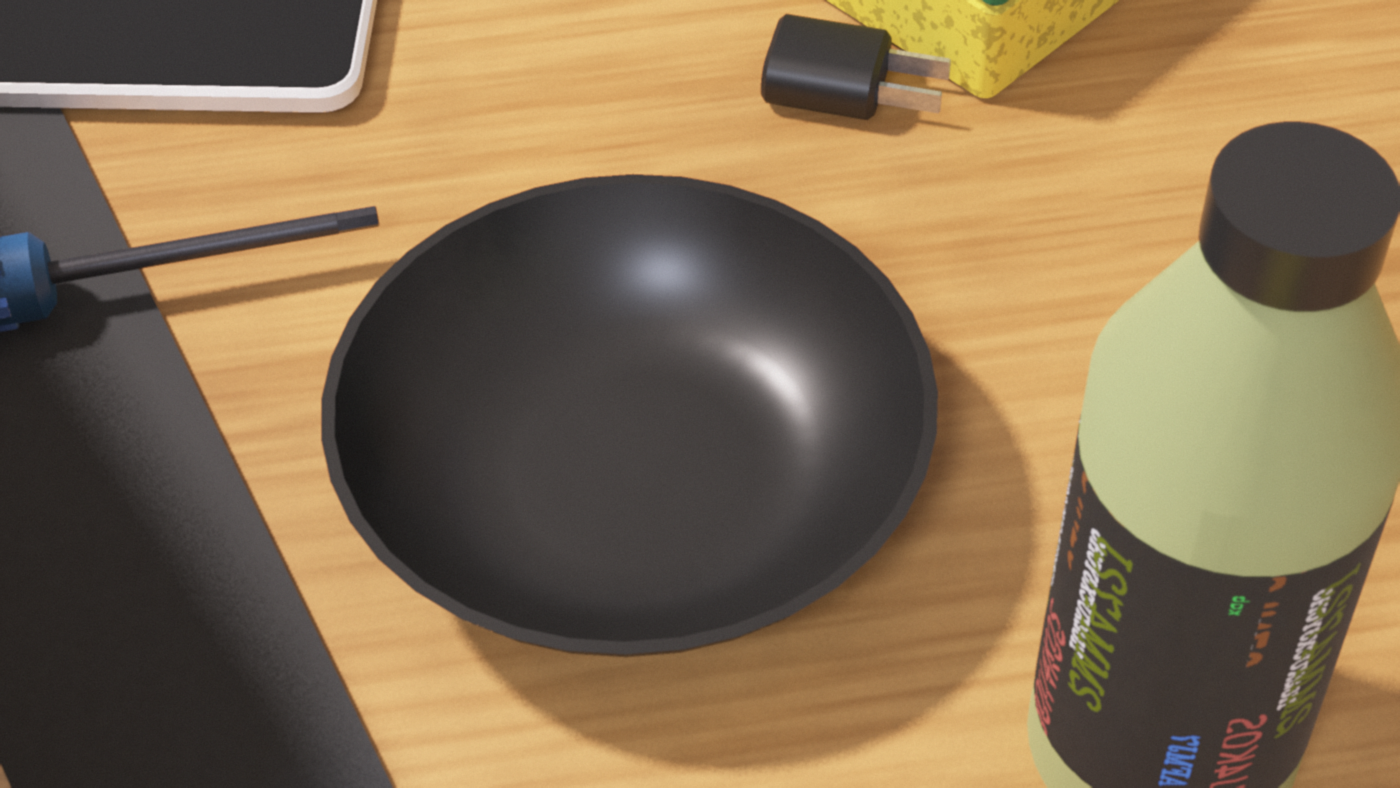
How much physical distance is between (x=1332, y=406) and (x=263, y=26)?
0.34 m

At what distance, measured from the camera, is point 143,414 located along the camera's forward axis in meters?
0.57

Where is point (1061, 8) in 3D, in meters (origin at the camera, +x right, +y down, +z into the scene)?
(0.094, -0.101, 0.635)

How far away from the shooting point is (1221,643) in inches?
17.19

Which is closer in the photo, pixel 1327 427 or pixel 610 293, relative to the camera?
pixel 1327 427

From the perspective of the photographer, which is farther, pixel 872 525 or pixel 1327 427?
pixel 872 525

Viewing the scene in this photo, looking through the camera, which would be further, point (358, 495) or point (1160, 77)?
point (1160, 77)

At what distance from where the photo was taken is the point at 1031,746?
511 mm

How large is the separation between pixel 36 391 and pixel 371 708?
0.12 metres

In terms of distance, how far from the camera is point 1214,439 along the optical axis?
0.40 metres

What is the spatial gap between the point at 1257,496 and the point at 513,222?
0.22m

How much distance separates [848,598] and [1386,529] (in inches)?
4.84

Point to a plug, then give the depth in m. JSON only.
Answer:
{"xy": [843, 69], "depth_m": 0.623}

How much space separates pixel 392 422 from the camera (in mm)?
550

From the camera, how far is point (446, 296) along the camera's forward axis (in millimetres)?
568

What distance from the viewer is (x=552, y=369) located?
57.5 cm

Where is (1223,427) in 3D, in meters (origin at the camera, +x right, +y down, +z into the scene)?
(0.087, 0.006, 0.403)

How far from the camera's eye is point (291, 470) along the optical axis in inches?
22.11
